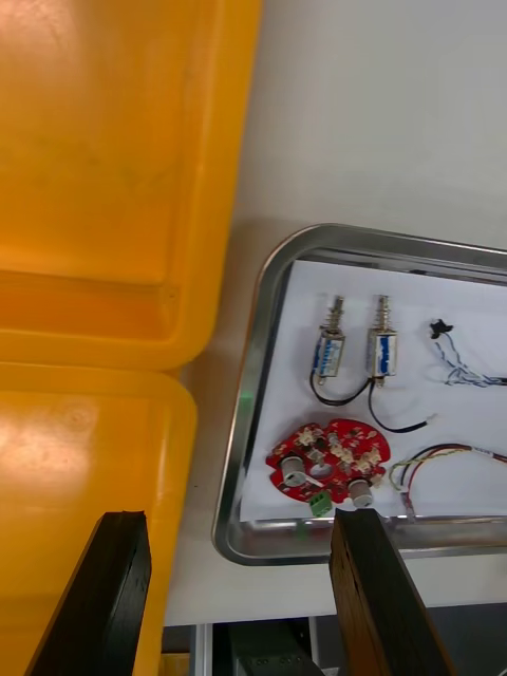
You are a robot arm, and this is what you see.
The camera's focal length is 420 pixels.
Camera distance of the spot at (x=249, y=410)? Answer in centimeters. about 25.4 centimeters
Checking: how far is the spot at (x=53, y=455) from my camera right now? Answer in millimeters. about 276 millimeters
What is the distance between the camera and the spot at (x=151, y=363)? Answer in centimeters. about 18.9 centimeters
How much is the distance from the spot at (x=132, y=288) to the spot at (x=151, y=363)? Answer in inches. about 2.6 inches
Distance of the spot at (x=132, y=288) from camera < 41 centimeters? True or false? true
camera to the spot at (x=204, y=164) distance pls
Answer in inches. about 6.3 inches
